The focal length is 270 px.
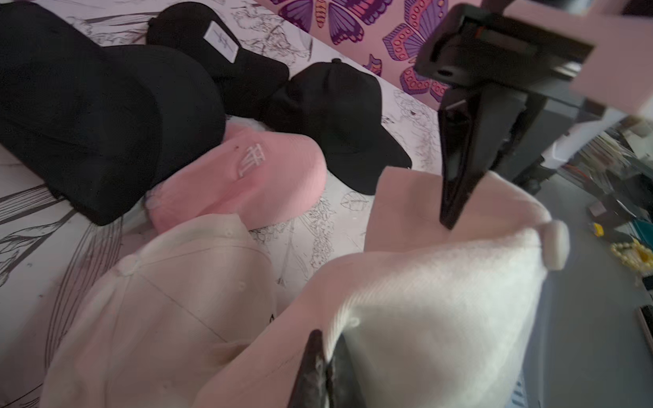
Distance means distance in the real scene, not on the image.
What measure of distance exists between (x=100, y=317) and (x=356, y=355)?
168mm

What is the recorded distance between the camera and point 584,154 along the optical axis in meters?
0.815

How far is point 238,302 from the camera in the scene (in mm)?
198

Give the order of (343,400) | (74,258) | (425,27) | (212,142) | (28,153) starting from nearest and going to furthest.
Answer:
(343,400)
(28,153)
(74,258)
(212,142)
(425,27)

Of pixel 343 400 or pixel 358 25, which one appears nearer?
pixel 343 400

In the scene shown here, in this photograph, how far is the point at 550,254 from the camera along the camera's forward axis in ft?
0.355

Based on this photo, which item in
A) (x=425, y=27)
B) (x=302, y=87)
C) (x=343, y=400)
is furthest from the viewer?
(x=425, y=27)

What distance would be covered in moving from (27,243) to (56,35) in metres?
0.178

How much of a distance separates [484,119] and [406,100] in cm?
53.9

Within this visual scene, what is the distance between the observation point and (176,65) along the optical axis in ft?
1.123

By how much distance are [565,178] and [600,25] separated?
838mm

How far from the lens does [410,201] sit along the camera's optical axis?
19.1 cm

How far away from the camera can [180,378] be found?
165 mm

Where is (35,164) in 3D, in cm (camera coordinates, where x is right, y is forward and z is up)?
(-24.5, 22.3, 3.1)

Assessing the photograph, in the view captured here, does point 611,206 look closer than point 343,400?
No

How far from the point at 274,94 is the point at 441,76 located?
0.306 metres

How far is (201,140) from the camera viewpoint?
0.334m

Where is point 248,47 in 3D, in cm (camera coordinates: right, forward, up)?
(-15.3, 51.3, 28.8)

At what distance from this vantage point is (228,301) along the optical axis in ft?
0.632

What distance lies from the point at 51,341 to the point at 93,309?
10.5 cm

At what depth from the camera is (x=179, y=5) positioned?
0.408m

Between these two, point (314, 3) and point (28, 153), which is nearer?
point (28, 153)

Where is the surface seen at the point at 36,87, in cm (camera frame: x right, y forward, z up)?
(-23.5, 21.3, 8.9)
